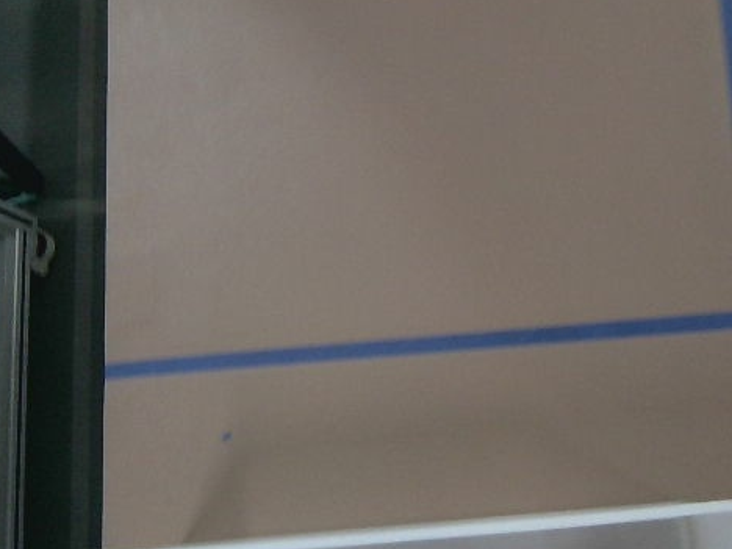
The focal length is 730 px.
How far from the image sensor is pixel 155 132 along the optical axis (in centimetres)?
43.7

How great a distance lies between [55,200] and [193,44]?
102.2cm

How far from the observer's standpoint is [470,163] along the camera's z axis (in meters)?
0.40

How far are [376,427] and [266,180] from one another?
152 mm

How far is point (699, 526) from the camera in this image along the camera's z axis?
0.35m

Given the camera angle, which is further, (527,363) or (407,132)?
(407,132)

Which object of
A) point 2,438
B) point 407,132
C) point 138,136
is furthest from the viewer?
point 2,438

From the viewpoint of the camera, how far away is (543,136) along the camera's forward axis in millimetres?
394

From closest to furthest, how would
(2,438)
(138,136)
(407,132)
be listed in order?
(407,132)
(138,136)
(2,438)

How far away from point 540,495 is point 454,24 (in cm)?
26.1

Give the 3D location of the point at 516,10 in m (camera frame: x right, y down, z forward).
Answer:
(0.084, -0.147, 0.407)

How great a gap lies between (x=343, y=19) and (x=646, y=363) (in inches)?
10.04

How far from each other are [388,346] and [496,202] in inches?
3.83

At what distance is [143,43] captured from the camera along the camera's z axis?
1.469 ft

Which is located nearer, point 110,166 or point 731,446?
point 731,446

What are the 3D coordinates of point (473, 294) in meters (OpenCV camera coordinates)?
(0.057, 0.011, 0.387)

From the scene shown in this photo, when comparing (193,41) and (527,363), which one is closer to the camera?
(527,363)

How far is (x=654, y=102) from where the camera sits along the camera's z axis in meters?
0.39

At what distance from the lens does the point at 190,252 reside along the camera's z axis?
0.42 metres

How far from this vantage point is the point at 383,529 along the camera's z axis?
374 millimetres

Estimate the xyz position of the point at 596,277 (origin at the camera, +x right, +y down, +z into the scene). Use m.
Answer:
(0.121, 0.002, 0.376)

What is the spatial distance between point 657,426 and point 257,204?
0.25 meters

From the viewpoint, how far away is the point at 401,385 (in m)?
0.39
